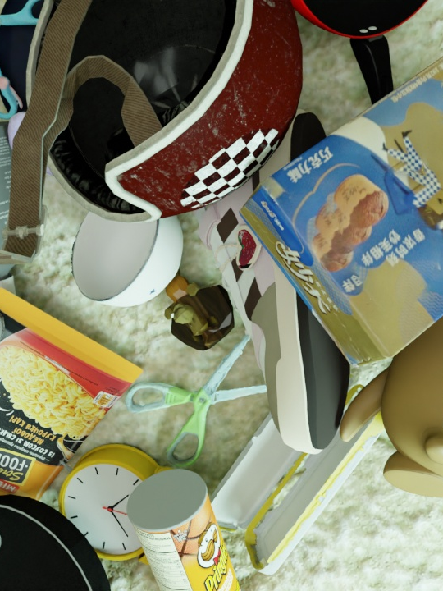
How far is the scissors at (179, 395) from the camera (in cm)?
74.0
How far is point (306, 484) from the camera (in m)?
0.674
